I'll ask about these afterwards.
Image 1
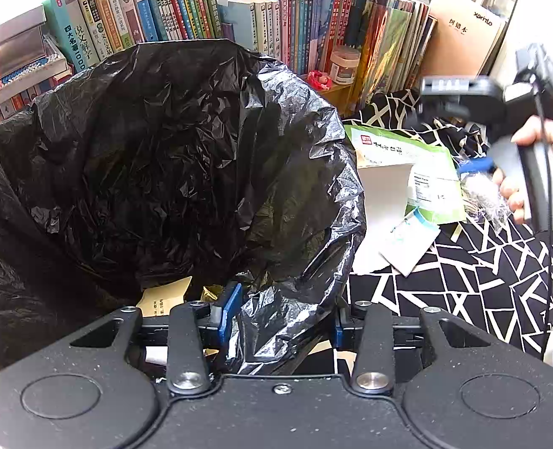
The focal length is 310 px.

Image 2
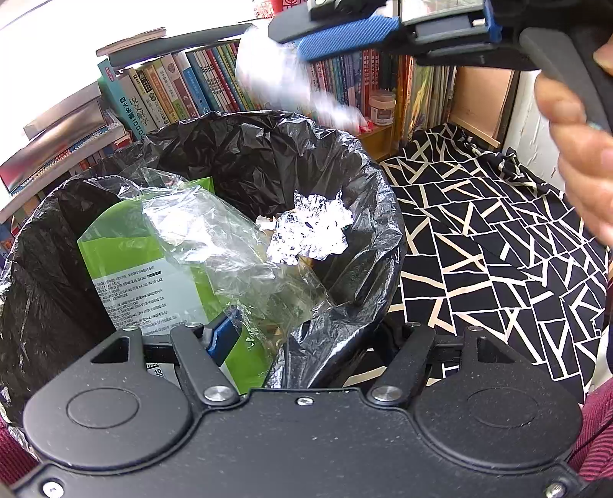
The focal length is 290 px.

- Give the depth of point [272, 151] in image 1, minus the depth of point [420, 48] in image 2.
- 11.5 cm
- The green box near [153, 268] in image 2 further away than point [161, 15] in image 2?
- No
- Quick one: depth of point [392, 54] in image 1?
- 54.4 cm
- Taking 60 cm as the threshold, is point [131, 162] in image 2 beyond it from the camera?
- No
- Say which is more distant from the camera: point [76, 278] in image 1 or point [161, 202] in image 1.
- Point [161, 202] in image 1
